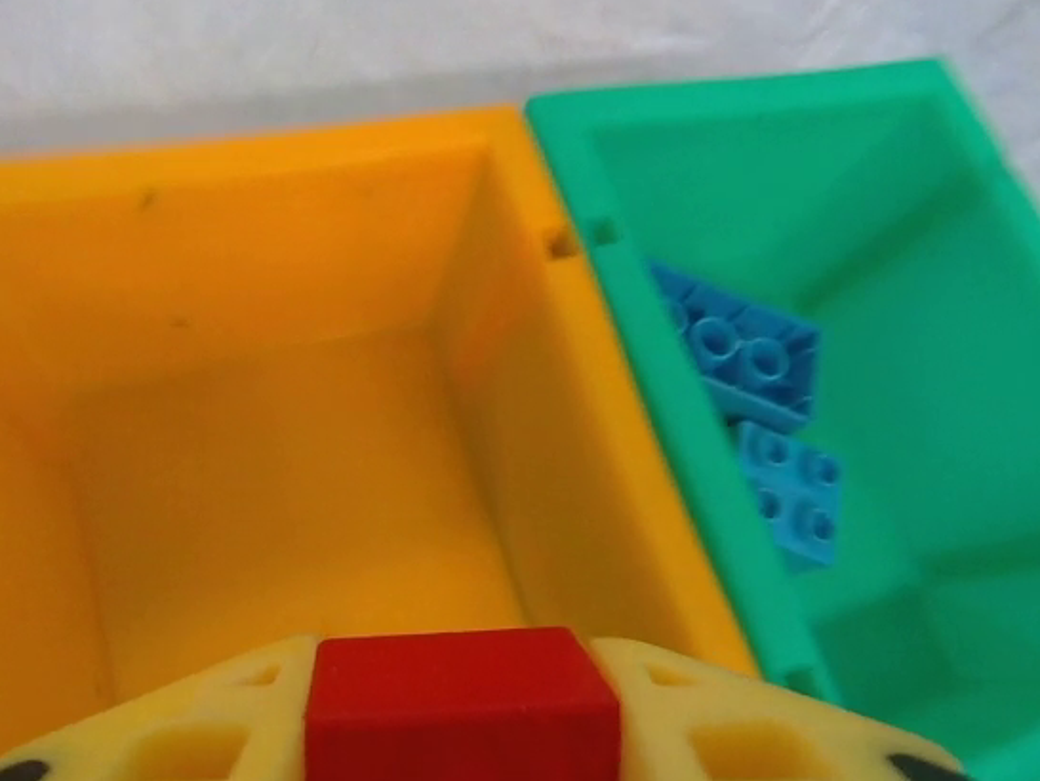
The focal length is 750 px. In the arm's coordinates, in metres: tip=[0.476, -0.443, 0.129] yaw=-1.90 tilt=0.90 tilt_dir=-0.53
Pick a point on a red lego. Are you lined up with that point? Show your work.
Red lego: at (461, 724)
Going straight down, the gripper lands at: (463, 681)
Gap right in the picture ≈ -0.006 m
Gap up in the picture ≈ -0.005 m
Picture right, in the arm's axes = (cos(yaw), sin(yaw)) = (cos(-1.90), sin(-1.90)) = (-0.323, -0.946)
Picture up, in the arm's axes = (-sin(yaw), cos(yaw)) = (0.946, -0.323)
Move = gap right · picture right + gap up · picture up = -0.006 · (-0.323, -0.946) + (-0.005) · (0.946, -0.323) = (-0.003, 0.007) m
New position = tip + move = (0.476, -0.443) + (-0.003, 0.007) = (0.473, -0.436) m
Distance to move = √((-0.003)² + 0.007²) = 0.008 m
Lined up (within 0.02 m)? 0.008 < 0.02, so yes
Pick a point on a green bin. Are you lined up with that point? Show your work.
Green bin: at (926, 282)
Going straight down, the gripper lands at: (463, 681)
Gap right in the picture ≈ 0.140 m
Gap up in the picture ≈ 0.104 m
Picture right, in the arm's axes = (cos(yaw), sin(yaw)) = (cos(-1.90), sin(-1.90)) = (-0.323, -0.946)
Picture up, in the arm's axes = (-sin(yaw), cos(yaw)) = (0.946, -0.323)
Move = gap right · picture right + gap up · picture up = 0.140 · (-0.323, -0.946) + 0.104 · (0.946, -0.323) = (0.053, -0.166) m
New position = tip + move = (0.476, -0.443) + (0.053, -0.166) = (0.529, -0.609) m
Distance to move = √(0.053² + (-0.166)²) = 0.174 m
Lined up (within 0.02 m)? 0.174 ≥ 0.02, so no
